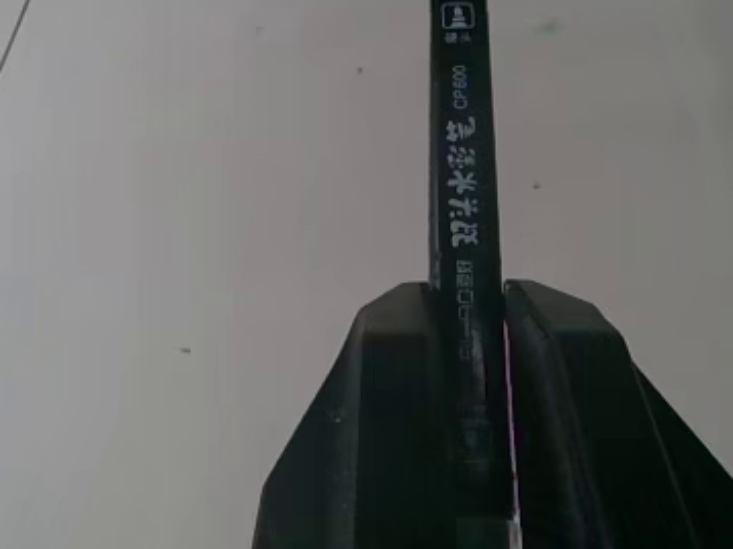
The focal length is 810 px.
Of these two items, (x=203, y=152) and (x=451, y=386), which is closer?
(x=451, y=386)

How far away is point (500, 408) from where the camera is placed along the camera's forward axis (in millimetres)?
88

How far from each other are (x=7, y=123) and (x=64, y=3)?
4.9 cm

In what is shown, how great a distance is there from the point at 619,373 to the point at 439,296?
27 millimetres

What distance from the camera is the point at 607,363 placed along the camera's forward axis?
7.3 cm

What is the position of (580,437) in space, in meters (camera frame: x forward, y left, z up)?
(0.067, -0.018, -0.013)

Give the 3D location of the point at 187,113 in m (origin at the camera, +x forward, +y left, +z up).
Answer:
(0.223, 0.049, 0.044)

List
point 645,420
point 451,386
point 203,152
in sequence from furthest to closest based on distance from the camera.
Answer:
point 203,152, point 451,386, point 645,420

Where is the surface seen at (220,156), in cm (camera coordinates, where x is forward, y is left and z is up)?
(21.0, 3.8, 3.1)

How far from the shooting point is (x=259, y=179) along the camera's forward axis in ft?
0.659

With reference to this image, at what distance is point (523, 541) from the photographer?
84mm

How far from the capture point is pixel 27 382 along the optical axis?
0.201 metres

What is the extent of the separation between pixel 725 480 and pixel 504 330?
0.104ft

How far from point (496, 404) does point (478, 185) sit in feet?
0.090

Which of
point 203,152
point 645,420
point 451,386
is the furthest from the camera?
point 203,152

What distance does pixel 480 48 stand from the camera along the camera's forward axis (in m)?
0.108

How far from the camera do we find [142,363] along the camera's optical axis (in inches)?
7.45

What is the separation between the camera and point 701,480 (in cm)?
6.5

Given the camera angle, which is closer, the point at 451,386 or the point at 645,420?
the point at 645,420

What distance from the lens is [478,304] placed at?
0.093m

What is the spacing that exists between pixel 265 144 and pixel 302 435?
0.144 metres
